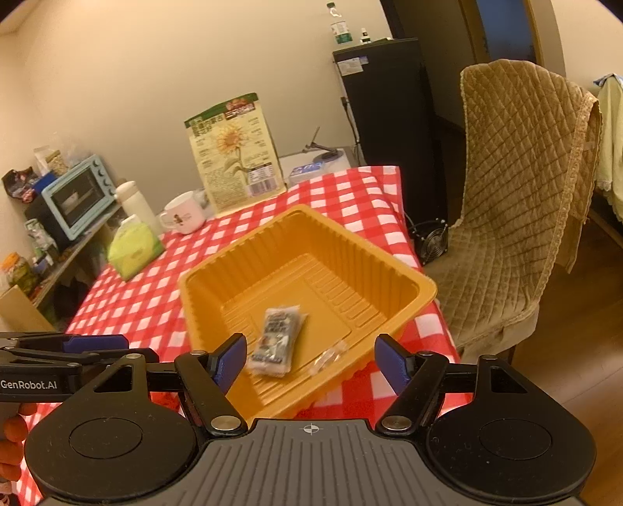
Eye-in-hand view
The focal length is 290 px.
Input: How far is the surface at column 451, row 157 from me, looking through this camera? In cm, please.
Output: 227.9 cm
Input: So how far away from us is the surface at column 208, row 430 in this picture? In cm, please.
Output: 5.4 cm
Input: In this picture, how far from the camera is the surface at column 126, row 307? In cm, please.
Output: 51.5 cm
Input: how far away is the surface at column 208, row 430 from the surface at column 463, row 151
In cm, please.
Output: 287.6 cm
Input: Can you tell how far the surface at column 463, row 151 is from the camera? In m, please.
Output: 2.279 m
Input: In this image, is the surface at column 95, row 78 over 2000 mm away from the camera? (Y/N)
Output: N
